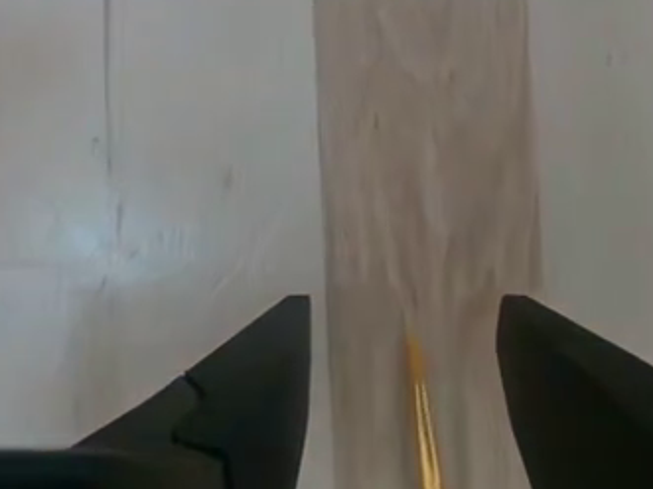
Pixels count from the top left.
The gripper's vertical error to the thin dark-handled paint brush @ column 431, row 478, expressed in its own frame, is 0.042 m down.
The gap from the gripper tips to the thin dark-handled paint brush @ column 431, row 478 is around 0.043 m.
